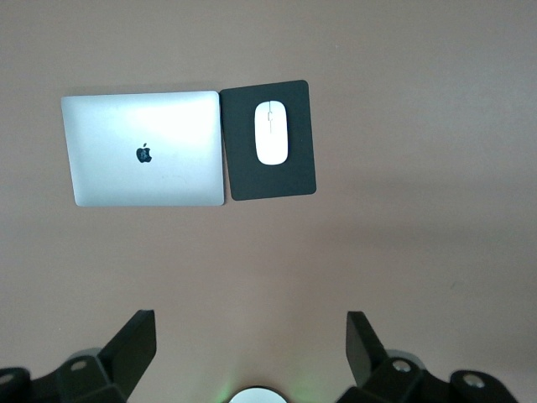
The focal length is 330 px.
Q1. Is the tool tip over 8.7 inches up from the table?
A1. yes

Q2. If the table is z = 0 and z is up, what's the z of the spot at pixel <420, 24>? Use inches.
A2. approximately 0.0 inches

